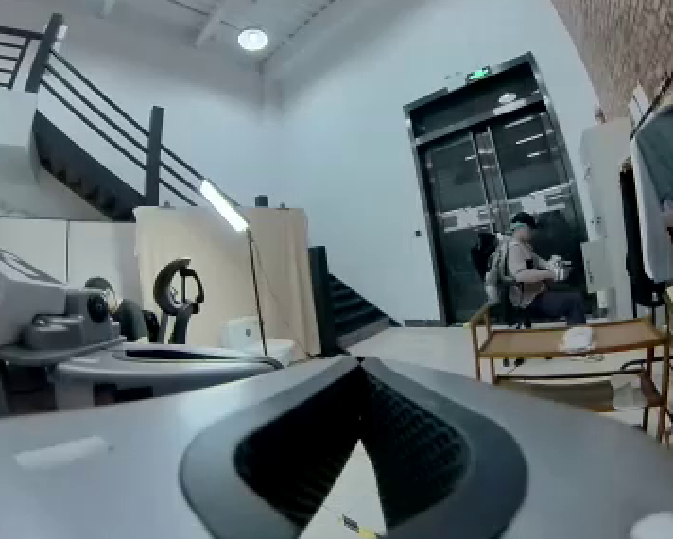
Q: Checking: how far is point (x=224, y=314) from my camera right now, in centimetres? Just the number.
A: 291.8
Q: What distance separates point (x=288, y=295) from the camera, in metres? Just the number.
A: 3.349
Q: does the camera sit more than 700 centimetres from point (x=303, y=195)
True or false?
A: false
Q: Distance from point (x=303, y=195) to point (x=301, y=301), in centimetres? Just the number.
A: 253.2
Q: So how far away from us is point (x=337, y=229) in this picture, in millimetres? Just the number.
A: 4839
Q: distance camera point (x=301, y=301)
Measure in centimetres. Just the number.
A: 344.1
